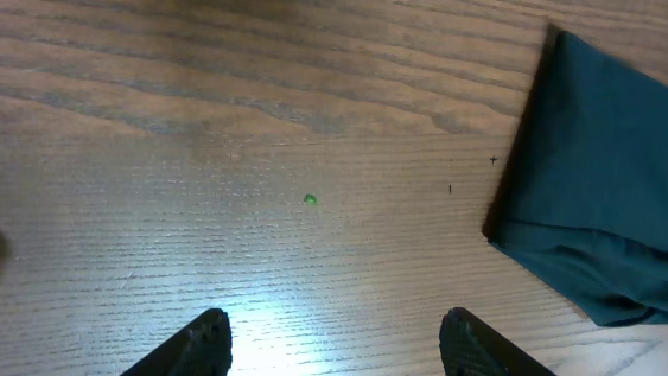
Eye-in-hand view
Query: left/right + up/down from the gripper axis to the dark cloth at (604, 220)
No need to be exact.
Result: right by 20 centimetres, down by 7 centimetres
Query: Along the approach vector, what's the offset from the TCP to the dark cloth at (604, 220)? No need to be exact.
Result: 17 centimetres
